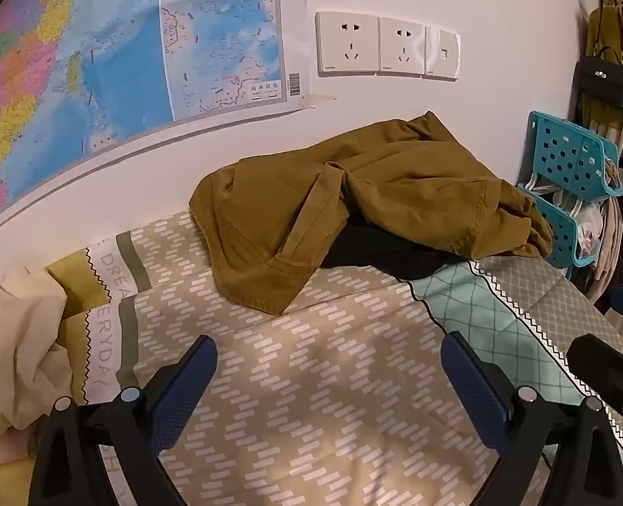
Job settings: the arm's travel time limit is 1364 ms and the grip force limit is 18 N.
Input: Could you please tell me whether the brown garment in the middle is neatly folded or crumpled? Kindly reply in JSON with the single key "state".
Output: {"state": "crumpled"}
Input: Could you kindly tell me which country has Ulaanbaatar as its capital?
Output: Mongolia
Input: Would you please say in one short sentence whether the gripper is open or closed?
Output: The gripper is open.
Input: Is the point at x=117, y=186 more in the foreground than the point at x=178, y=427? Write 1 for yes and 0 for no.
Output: 0
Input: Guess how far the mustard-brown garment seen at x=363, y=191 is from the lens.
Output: 24.3 cm.
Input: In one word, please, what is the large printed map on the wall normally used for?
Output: Navigation
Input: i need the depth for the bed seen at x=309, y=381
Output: 20.1 cm.
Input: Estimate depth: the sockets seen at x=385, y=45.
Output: 29.7 cm.
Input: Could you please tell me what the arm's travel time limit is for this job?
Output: 1364 ms
